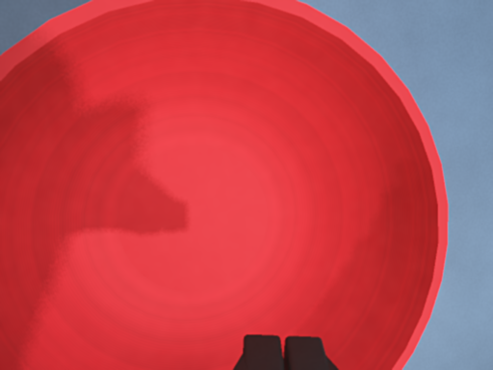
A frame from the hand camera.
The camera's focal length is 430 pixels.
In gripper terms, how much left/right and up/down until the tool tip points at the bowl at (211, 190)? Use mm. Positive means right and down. (-19, -21)
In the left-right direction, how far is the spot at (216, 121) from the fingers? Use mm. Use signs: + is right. -17
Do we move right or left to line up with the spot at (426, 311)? right
